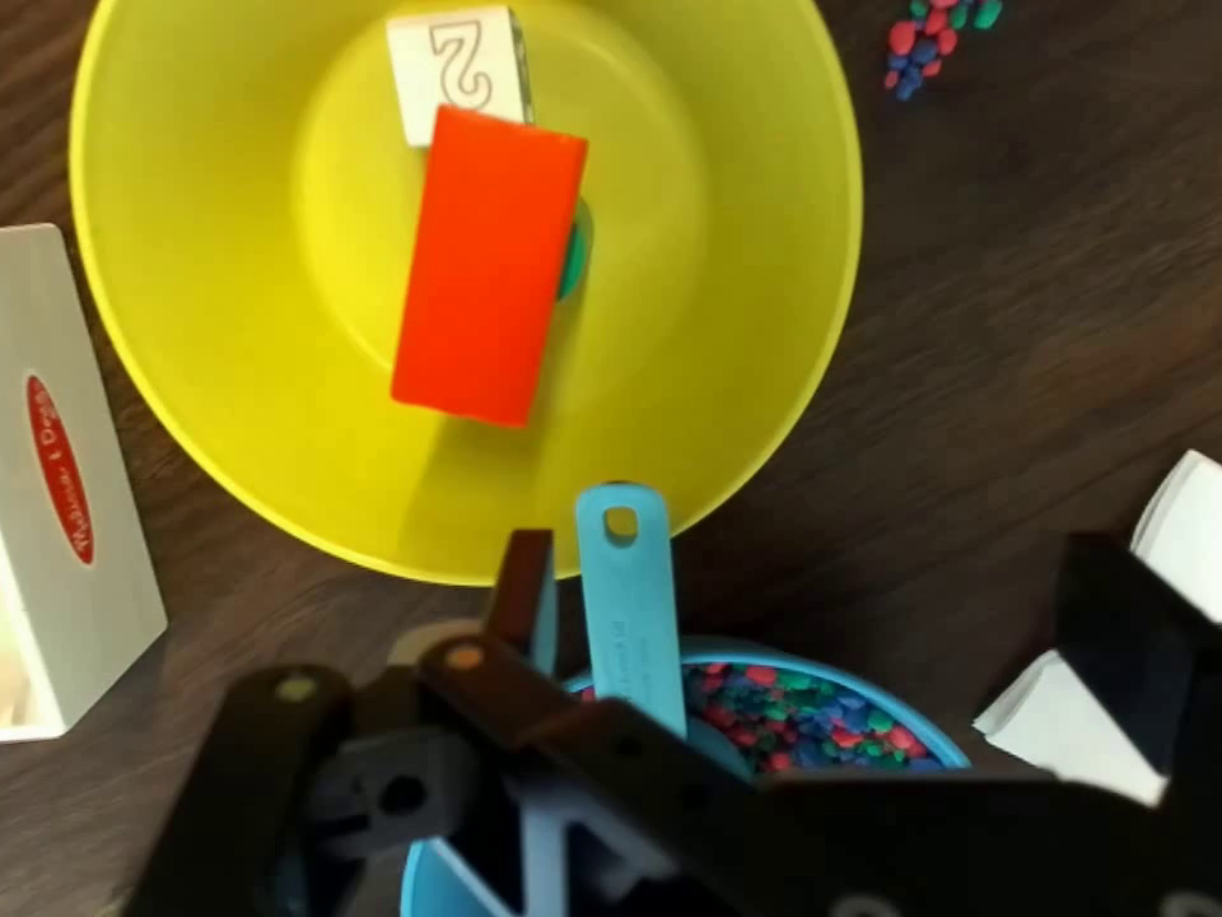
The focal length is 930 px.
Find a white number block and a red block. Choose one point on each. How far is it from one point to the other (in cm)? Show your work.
White number block: at (458, 69), depth ≈ 22.8 cm
Red block: at (490, 269), depth ≈ 18.4 cm
Offset in the image plane ≈ 5.9 cm
Depth offset = 22.8 - 18.4 = 4.4 cm
Straight-line distance = √(offset in the image plane² + depth offset²) = √(5.9² + 4.4²) = 7.4 cm
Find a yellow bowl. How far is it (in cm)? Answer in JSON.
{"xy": [749, 280], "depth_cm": 25.0}
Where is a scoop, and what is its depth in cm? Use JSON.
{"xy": [634, 611], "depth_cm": 22.7}
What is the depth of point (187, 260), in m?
0.231
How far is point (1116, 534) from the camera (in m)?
0.305
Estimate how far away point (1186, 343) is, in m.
0.286
